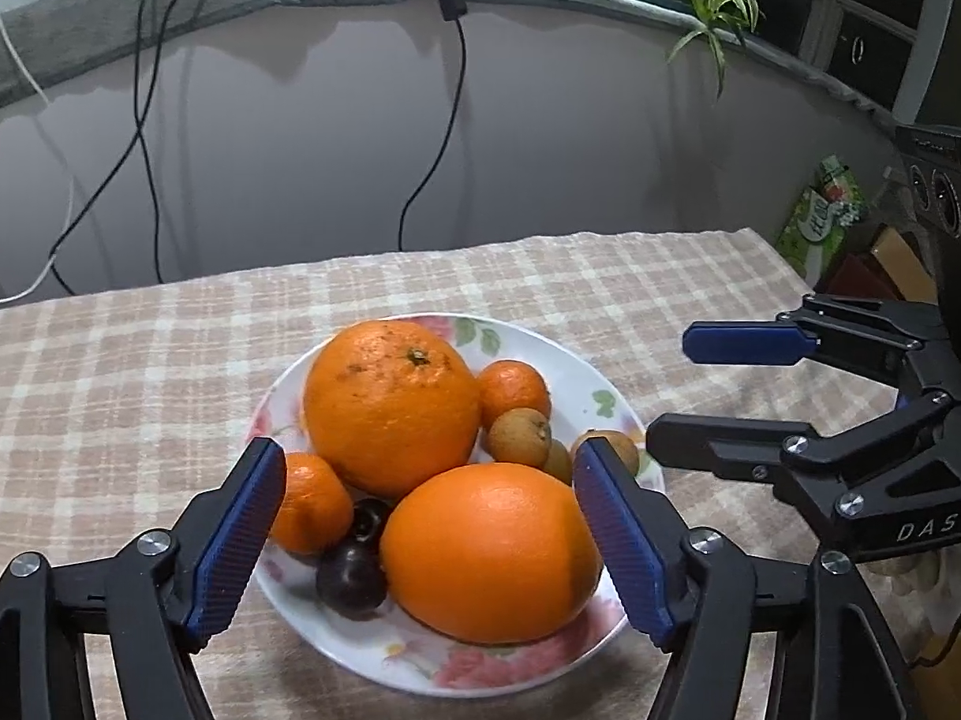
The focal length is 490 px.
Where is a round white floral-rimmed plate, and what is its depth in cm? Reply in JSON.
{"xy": [389, 648], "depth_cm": 13.8}
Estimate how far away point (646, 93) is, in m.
0.47
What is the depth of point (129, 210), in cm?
39.7
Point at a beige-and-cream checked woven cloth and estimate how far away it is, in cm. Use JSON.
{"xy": [55, 427], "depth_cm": 20.1}
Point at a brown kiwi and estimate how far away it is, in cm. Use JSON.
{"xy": [520, 434], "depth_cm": 17.6}
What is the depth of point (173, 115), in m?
0.35
